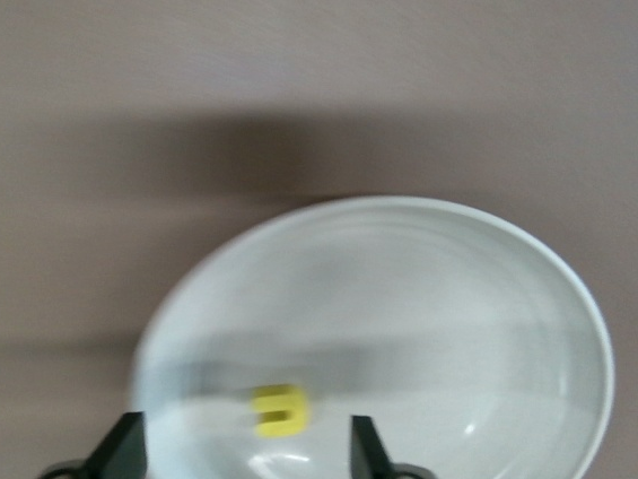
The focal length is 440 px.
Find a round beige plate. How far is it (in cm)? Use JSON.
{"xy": [503, 294], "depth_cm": 18.1}
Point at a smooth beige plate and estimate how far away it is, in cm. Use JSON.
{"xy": [457, 294], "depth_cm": 18.3}
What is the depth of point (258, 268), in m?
0.177
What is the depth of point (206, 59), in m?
0.156
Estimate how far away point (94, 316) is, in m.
0.194
